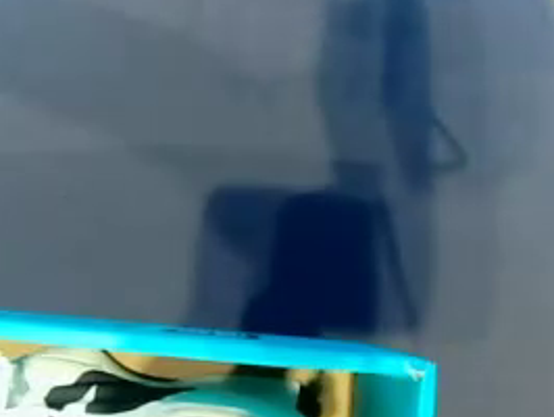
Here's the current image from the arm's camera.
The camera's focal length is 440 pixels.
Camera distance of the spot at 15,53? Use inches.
Approximately 15.0 inches.
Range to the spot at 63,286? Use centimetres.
Approximately 32.3 centimetres.
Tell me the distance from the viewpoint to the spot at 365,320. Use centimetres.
Approximately 32.5 centimetres.
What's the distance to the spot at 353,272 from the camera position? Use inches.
Approximately 13.2 inches.
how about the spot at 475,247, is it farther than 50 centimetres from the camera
No.
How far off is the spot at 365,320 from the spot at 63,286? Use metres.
Approximately 0.243 metres.
